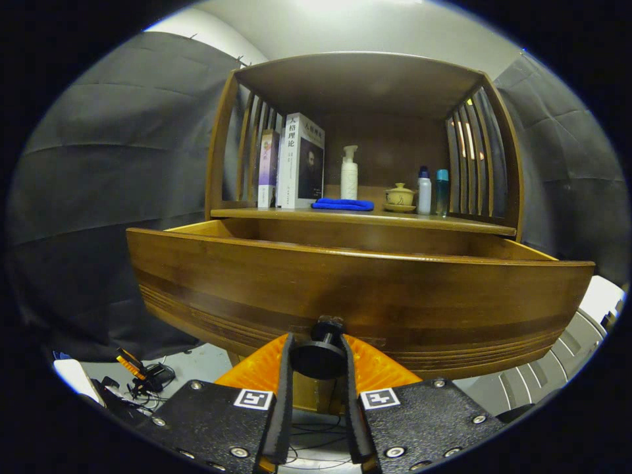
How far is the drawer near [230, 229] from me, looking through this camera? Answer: 37 centimeters
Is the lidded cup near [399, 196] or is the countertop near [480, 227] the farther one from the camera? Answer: The lidded cup
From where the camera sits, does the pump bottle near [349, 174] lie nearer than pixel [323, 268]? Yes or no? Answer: No
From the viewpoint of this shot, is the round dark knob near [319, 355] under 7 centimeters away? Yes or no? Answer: No
